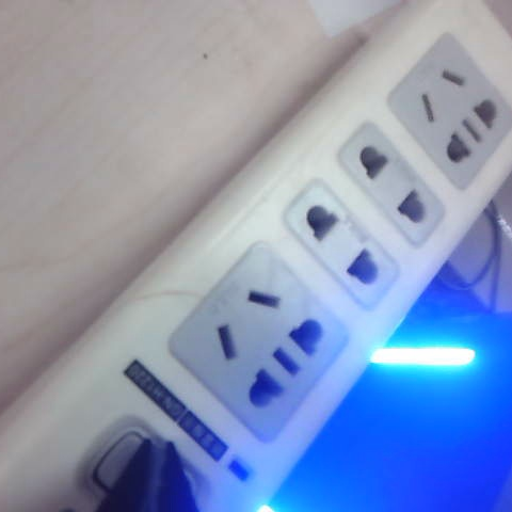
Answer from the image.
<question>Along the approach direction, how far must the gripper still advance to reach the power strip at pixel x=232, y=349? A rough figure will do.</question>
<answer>About 2 centimetres</answer>
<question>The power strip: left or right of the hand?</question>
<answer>Right</answer>
